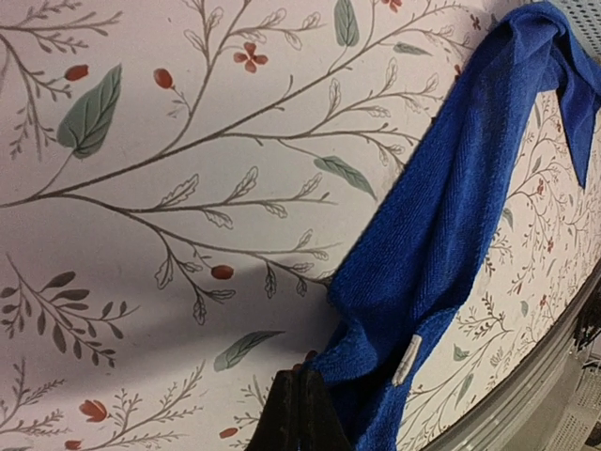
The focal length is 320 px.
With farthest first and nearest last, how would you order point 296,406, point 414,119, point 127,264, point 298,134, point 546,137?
point 546,137 > point 414,119 > point 298,134 > point 127,264 > point 296,406

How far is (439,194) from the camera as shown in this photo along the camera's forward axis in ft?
0.482

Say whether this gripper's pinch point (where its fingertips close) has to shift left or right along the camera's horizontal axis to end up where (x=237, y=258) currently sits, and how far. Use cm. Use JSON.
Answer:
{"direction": "left", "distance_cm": 2.2}

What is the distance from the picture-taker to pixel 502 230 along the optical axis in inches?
7.80

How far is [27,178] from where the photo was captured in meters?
0.078

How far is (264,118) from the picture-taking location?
113 mm

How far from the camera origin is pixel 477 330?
200 millimetres

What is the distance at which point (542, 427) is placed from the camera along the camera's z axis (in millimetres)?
431

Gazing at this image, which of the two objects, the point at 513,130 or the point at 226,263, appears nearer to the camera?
the point at 226,263

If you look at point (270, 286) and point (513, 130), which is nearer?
point (270, 286)

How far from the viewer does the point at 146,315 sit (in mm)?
102

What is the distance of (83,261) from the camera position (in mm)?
90

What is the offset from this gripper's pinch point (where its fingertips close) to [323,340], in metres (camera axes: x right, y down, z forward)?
(0.011, 0.002, 0.044)

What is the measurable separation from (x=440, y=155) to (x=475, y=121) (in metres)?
0.033

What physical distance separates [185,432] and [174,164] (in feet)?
0.365

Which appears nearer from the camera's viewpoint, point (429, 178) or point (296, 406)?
point (296, 406)

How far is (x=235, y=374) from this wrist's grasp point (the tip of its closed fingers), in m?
0.038

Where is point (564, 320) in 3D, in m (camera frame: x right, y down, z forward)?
(0.389, 0.145, 0.337)

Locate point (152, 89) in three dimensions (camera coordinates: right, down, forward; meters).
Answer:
(-0.049, -0.044, 0.094)

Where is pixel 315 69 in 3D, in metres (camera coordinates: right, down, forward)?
(0.007, -0.061, 0.119)

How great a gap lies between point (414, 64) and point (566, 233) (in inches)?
11.92

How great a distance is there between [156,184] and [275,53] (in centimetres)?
6.6

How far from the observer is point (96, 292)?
93 mm

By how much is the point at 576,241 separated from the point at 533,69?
0.905 ft

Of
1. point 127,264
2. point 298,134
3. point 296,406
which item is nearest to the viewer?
point 296,406

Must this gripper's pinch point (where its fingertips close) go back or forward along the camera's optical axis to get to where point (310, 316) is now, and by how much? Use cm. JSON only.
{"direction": "forward", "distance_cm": 3.8}
